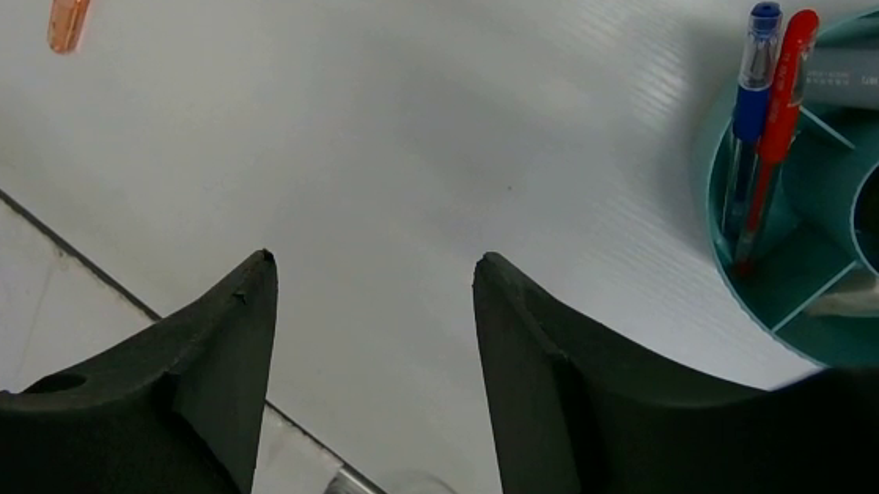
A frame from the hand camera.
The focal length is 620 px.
Question: Which sideways move, left or right, lines the gripper up with the dark-blue pen at pixel [764, 16]?
Answer: Right

Question: What's the sideways direction that gets the gripper clear of the red pen at pixel [801, 33]?
Answer: Left

Question: Is 1 inch of forward travel enough to carry the fingertips beyond the point where they line up with the red pen at pixel [801, 33]?
Answer: No

